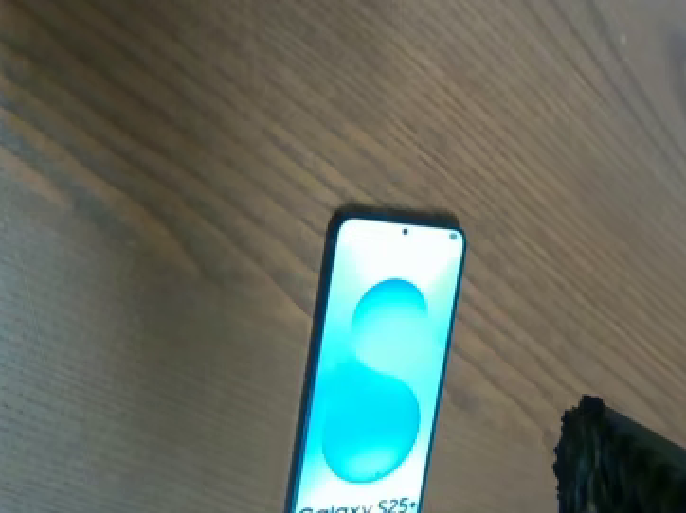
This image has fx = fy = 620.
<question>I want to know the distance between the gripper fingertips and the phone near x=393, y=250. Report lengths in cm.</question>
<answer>20.3 centimeters</answer>
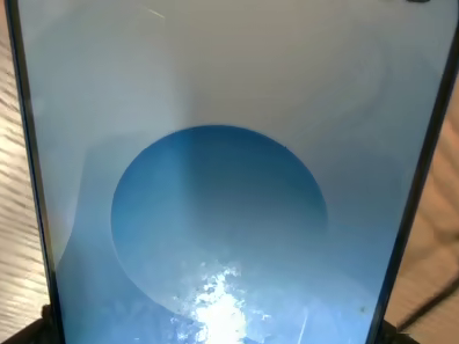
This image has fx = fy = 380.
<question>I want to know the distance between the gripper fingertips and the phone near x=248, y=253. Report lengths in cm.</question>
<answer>3.1 centimeters</answer>
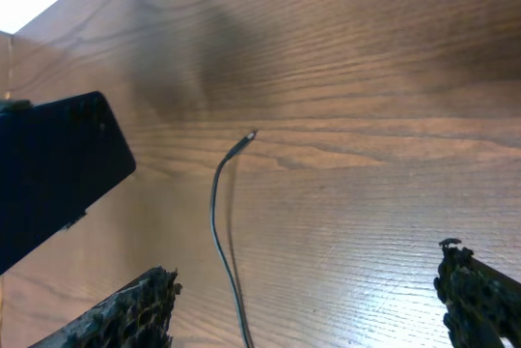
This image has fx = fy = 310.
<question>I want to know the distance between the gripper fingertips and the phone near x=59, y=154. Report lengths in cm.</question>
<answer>19.9 centimeters</answer>
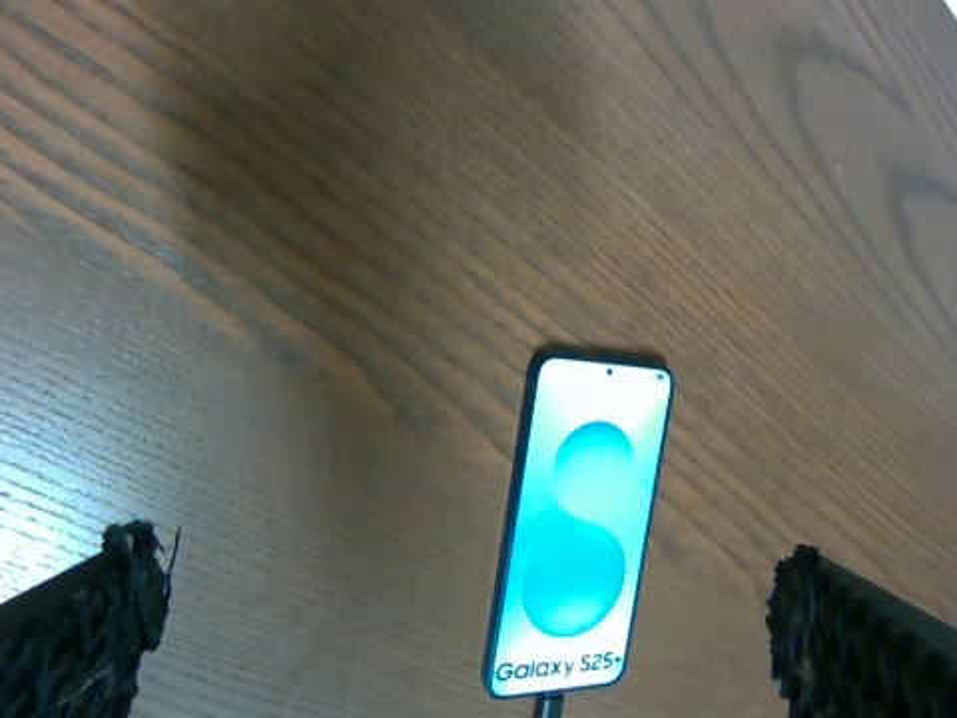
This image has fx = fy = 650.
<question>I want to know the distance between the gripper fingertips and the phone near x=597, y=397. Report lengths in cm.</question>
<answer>20.3 centimeters</answer>
